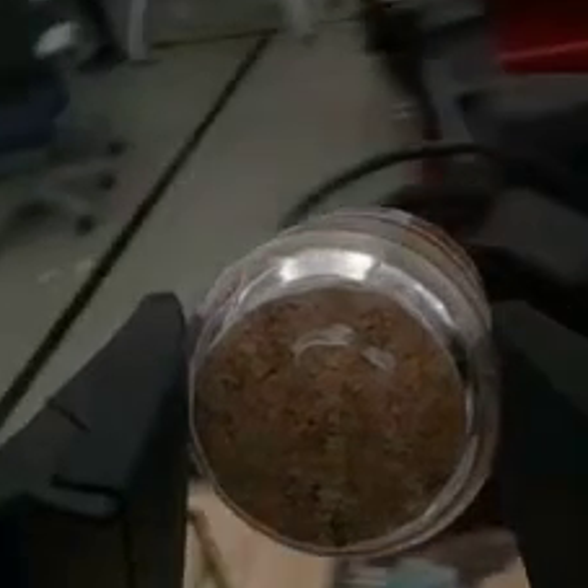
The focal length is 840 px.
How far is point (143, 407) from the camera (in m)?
0.075
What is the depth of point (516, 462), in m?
0.091
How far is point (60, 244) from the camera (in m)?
3.096
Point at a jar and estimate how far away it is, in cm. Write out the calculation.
Position in the image: (343, 358)
Edge pixels: (344, 211), (344, 555)
Span in pixels = 555 - 211 = 344 px
Actual span: about 3.8 cm
Depth = focal length * actual span / span in pixels = 840 * 3.8 / 344 = 9.3 cm
